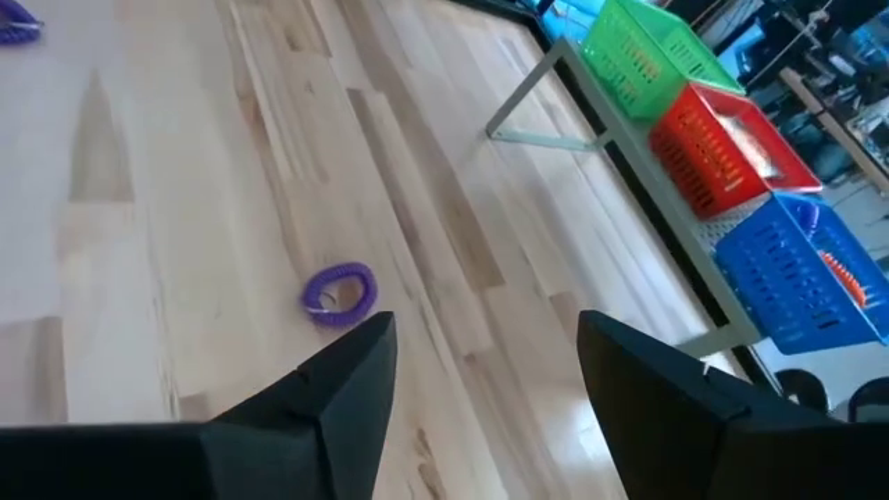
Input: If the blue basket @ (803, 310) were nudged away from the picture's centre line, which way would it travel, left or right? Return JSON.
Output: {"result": "right"}
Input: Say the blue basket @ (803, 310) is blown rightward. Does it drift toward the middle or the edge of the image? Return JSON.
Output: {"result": "the edge"}
